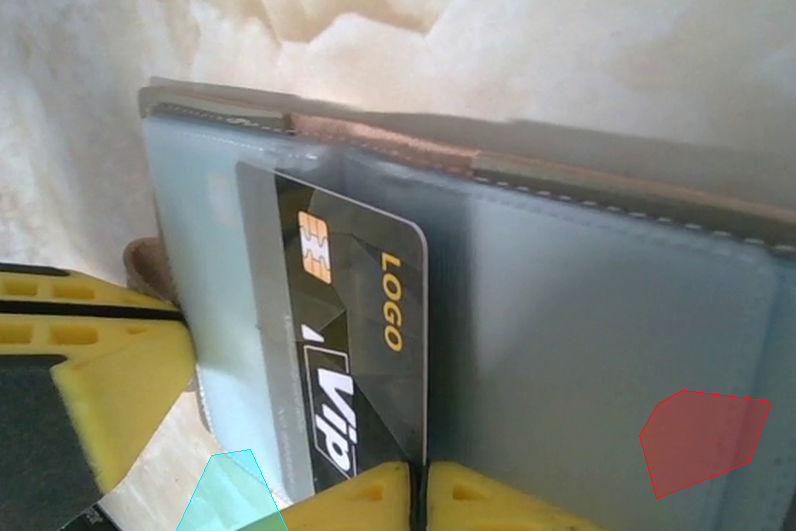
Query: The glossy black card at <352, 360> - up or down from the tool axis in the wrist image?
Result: up
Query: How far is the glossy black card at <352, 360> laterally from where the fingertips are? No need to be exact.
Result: left: 0.01 m
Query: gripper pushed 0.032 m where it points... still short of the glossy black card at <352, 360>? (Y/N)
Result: N
